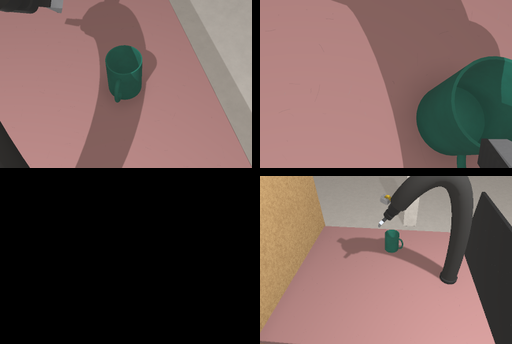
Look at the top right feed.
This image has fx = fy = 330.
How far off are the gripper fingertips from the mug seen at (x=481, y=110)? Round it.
roughly 35 cm
